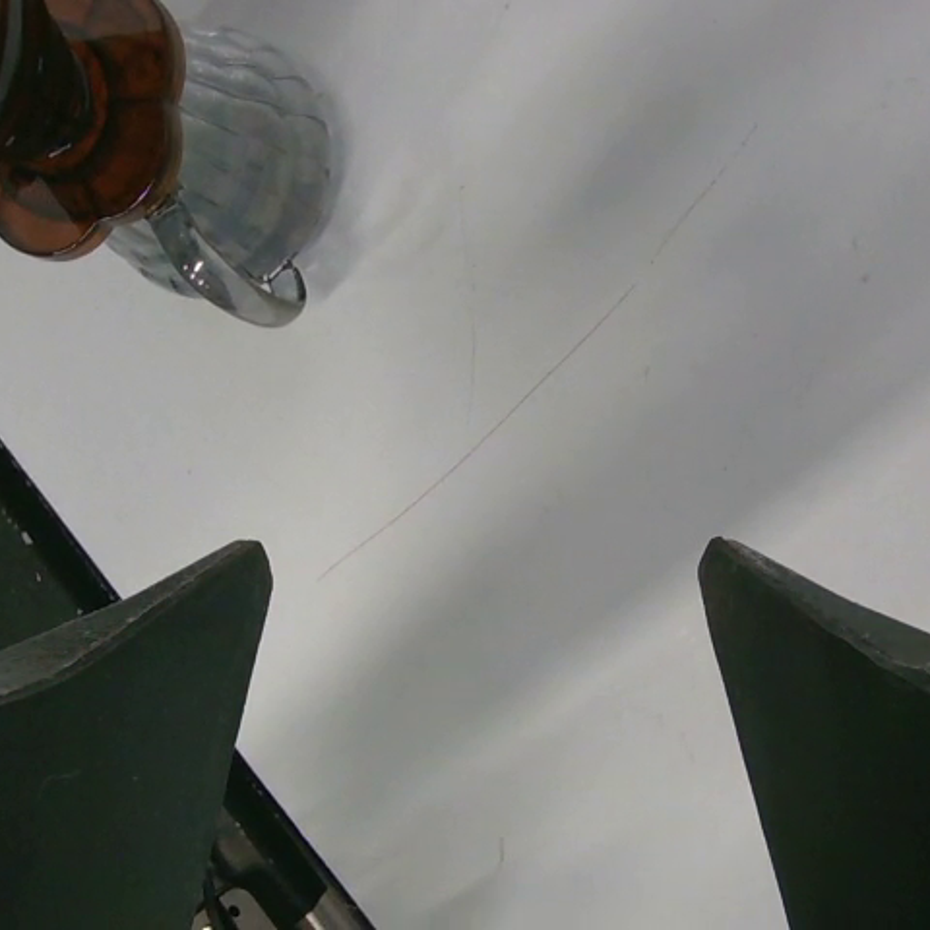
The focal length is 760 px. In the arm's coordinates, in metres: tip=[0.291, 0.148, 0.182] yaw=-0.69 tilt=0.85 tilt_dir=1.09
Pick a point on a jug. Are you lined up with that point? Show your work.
Jug: pixel (82, 124)
Going straight down, the gripper lands at: (580, 486)
Error right in the image: about -0.144 m
Error up in the image: about 0.120 m
Image right, in the arm's axes = (cos(yaw), sin(yaw)) = (cos(-0.69), sin(-0.69)) = (0.771, -0.637)
Image up, in the arm's axes = (-sin(yaw), cos(yaw)) = (0.637, 0.771)
Move = error right * image right + error up * image up = -0.144 * (0.771, -0.637) + 0.120 * (0.637, 0.771) = (-0.035, 0.184) m
New position = tip + move = (0.291, 0.148) + (-0.035, 0.184) = (0.256, 0.332) m
Distance to move = sqrt((-0.035)^2 + 0.184^2) = 0.187 m
Lined up (within 0.02 m)? 0.187 >= 0.02, so no
